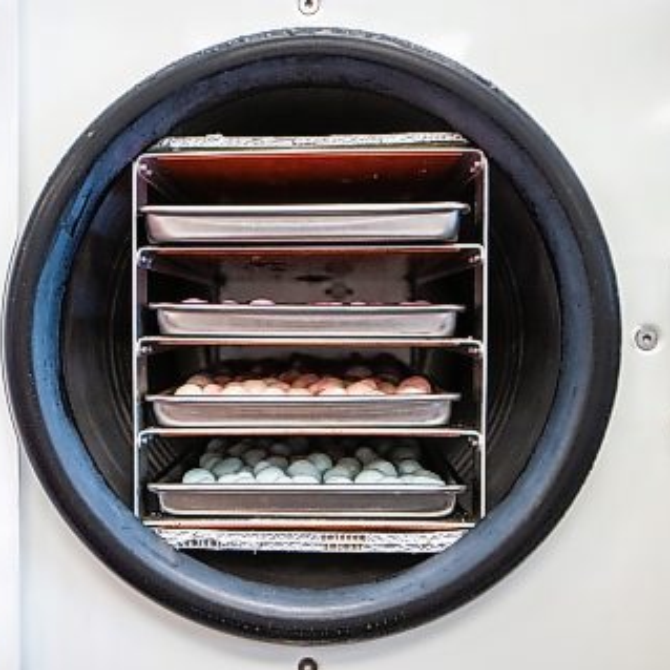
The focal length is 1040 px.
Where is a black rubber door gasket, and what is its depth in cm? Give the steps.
Pixel: (547, 454)
Endpoints: (9, 395), (614, 278)
Size in pixels = sqrt((614 - 9)**2 + (395 - 278)**2) = 616 px
Physical size ~ 35.6 cm
Depth = focal length * physical size / size in pixels = 1040 * 35.6 / 616 = 60.1 cm
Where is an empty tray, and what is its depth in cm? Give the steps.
Pixel: (305, 223)
Endpoints: (145, 223), (456, 223)
Size in pixels = 456 - 145 = 311 px
Physical size ~ 19.3 cm
Depth = focal length * physical size / size in pixels = 1040 * 19.3 / 311 = 64.5 cm
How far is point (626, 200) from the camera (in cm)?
60.0
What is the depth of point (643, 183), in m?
0.599
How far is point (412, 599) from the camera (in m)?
0.597
